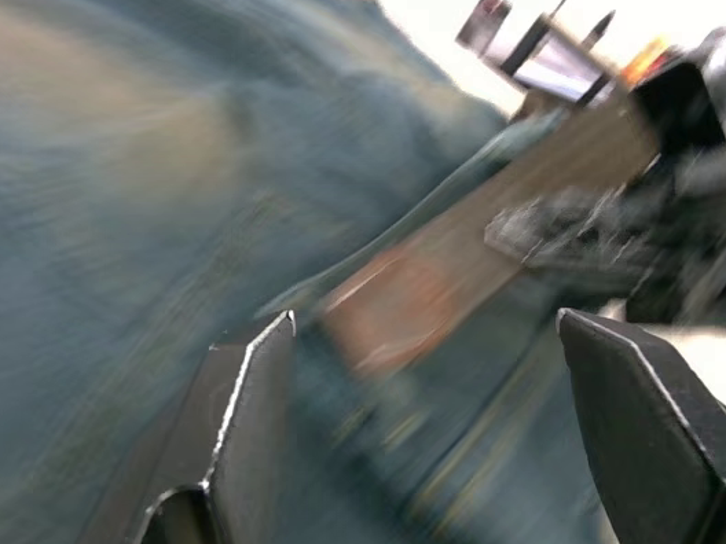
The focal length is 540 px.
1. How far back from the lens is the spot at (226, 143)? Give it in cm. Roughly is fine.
22cm
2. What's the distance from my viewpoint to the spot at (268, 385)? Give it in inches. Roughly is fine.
3in
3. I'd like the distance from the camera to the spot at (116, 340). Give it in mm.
139mm
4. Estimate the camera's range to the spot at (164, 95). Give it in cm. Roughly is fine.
23cm
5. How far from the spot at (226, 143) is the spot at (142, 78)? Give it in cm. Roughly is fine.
4cm
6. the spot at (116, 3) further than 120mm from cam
yes
